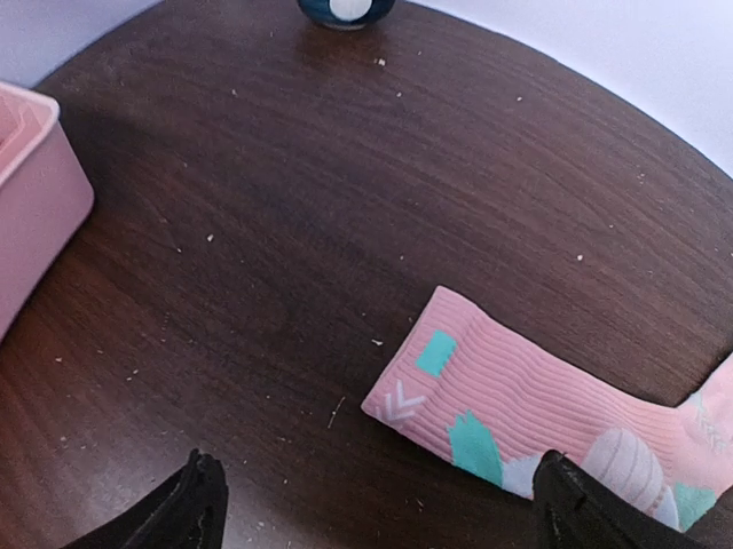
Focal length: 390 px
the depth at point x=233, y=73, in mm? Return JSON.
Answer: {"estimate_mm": 314}
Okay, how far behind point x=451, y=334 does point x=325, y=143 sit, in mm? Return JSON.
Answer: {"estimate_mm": 76}
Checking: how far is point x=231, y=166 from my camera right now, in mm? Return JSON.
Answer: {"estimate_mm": 259}
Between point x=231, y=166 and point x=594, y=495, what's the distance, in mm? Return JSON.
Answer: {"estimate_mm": 274}
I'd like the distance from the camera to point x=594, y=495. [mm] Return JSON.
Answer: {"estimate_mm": 63}
